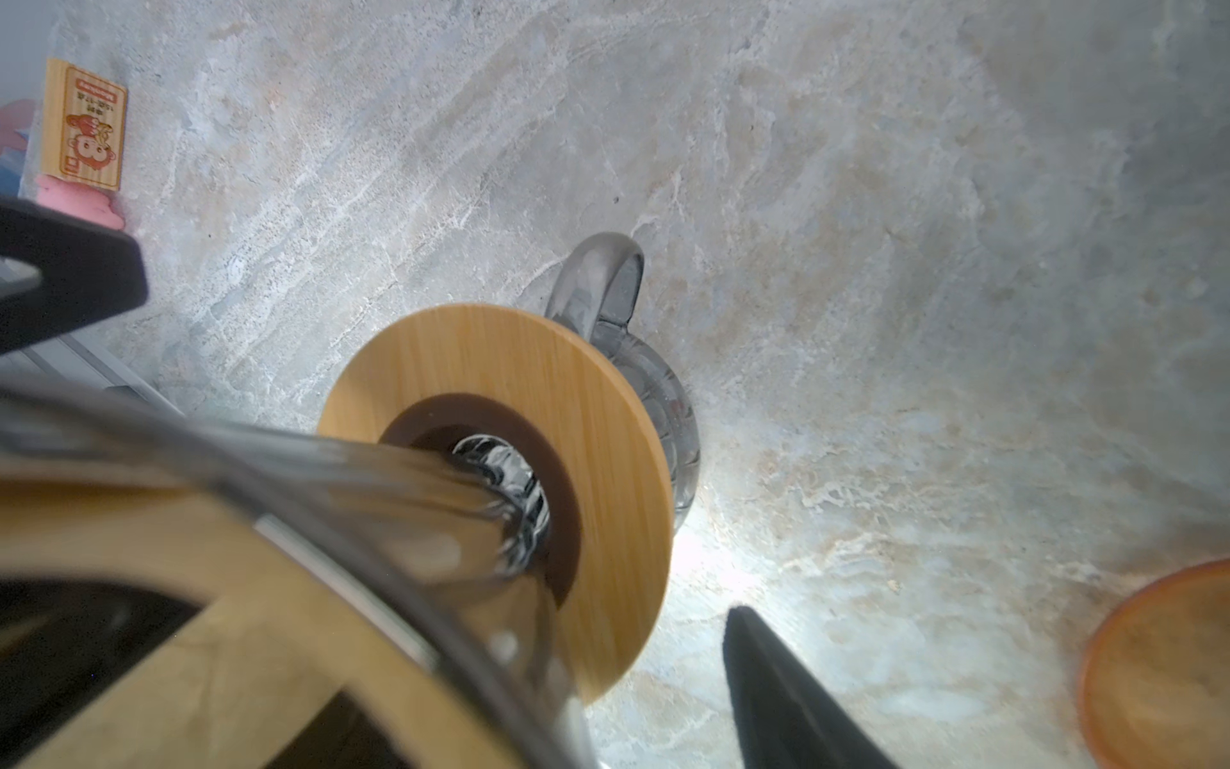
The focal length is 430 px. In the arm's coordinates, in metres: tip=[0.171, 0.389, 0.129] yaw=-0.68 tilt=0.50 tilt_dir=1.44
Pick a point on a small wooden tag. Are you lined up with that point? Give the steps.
Small wooden tag: at (82, 127)
Going straight down, the gripper lands at: (585, 613)
Error right in the image ≈ -0.331 m
Error up in the image ≈ 0.187 m
Image right, in the arm's axes = (cos(yaw), sin(yaw)) = (cos(-0.68), sin(-0.68)) = (0.778, -0.629)
Image up, in the arm's axes = (-sin(yaw), cos(yaw)) = (0.629, 0.778)
Move = error right × image right + error up × image up = -0.331 × (0.778, -0.629) + 0.187 × (0.629, 0.778) = (-0.140, 0.354) m
Goal = tip + move = (0.171, 0.389) + (-0.140, 0.354) = (0.031, 0.743) m
Length of the move = √((-0.140)² + 0.354²) = 0.381 m
Lined up (within 0.02 m)? 0.381 ≥ 0.02, so no
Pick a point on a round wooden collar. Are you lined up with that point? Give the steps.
Round wooden collar: at (532, 360)
Going straight down, the gripper lands at: (585, 613)
Error right in the image ≈ -0.012 m
Error up in the image ≈ 0.055 m
Image right, in the arm's axes = (cos(yaw), sin(yaw)) = (cos(-0.68), sin(-0.68)) = (0.778, -0.629)
Image up, in the arm's axes = (-sin(yaw), cos(yaw)) = (0.629, 0.778)
Move = error right × image right + error up × image up = -0.012 × (0.778, -0.629) + 0.055 × (0.629, 0.778) = (0.025, 0.050) m
Goal = tip + move = (0.171, 0.389) + (0.025, 0.050) = (0.196, 0.439) m
Length of the move = √(0.025² + 0.050²) = 0.056 m
Lined up (within 0.02 m)? 0.056 ≥ 0.02, so no
